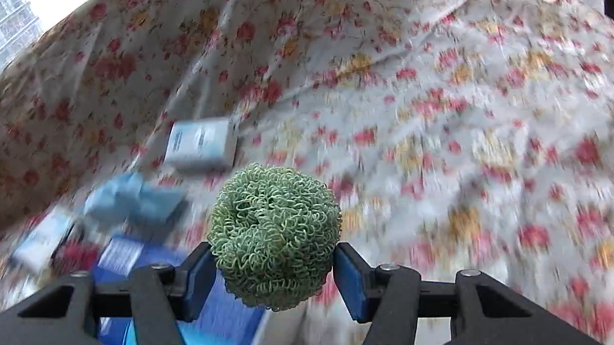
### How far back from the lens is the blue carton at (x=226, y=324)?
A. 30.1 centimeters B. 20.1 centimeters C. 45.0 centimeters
B

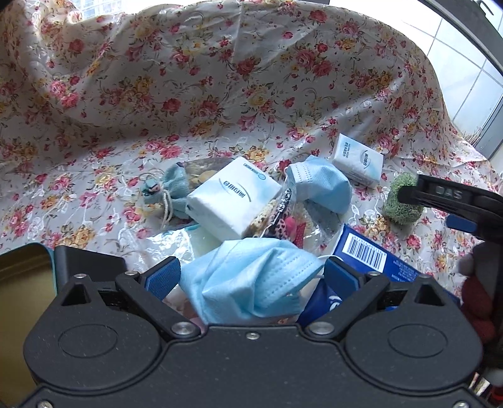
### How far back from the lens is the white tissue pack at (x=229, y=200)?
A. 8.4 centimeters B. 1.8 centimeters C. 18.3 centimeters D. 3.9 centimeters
C

